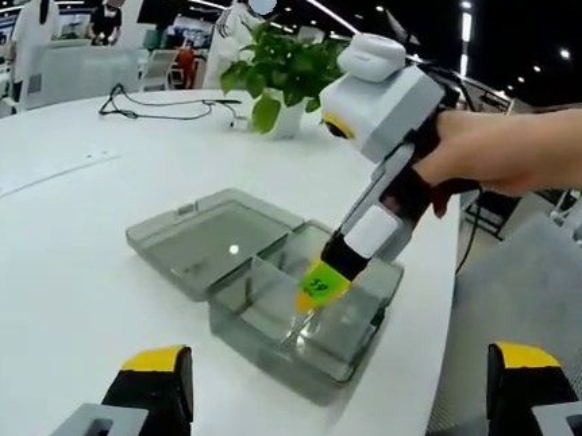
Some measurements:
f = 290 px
Determine the additional camera distance of the surface at column 505, row 222 over the surface at column 316, row 78. Give it in cm. No need to be exact.

Roughly 184 cm.

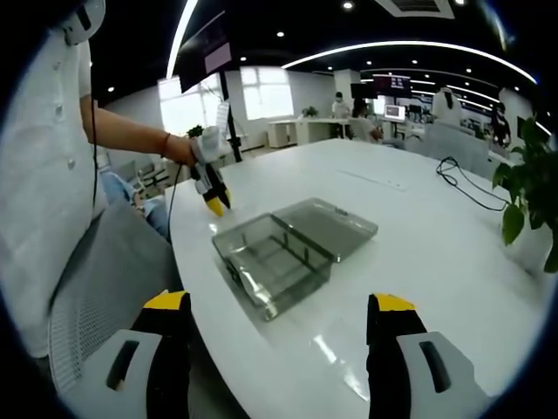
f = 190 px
Determine the additional camera distance of the surface at column 413, row 225 over the surface at column 310, row 320. Give it in cm. No need to be exact.

Roughly 12 cm.

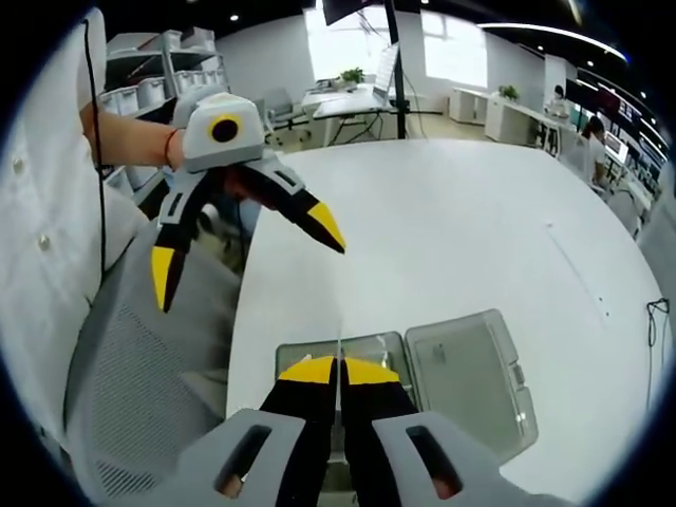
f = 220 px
Determine the additional camera distance of the surface at column 228, row 352 over the surface at column 172, row 209. Give it in cm. No need to be exact.

Roughly 11 cm.

